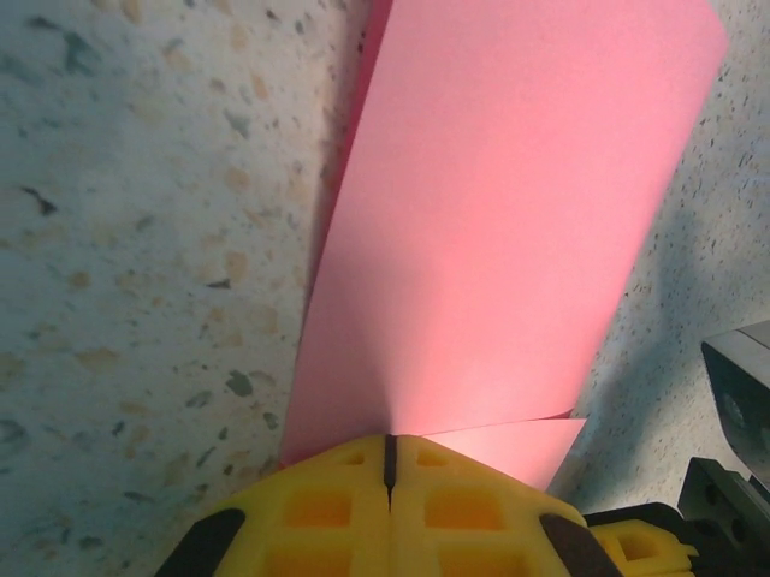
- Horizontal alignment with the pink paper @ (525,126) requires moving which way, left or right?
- Right.
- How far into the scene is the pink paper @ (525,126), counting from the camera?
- 89 millimetres.
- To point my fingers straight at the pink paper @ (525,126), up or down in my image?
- Up.
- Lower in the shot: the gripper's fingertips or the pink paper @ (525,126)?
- The gripper's fingertips.
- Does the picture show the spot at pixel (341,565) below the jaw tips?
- Yes.
